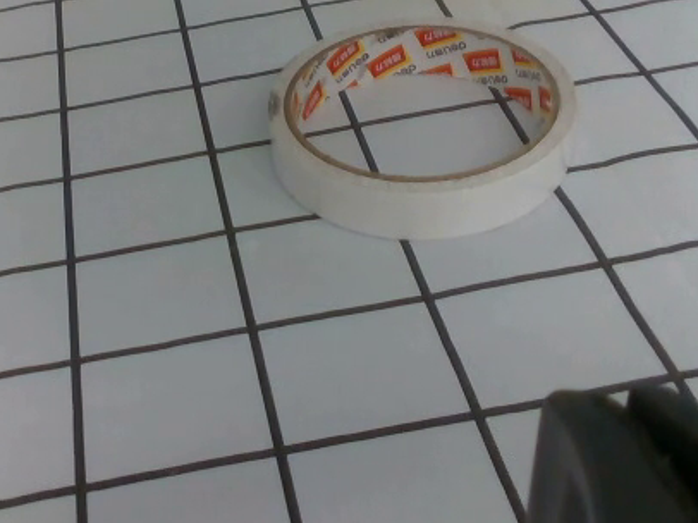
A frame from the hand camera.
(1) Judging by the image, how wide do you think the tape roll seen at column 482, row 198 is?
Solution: About 9.2 centimeters
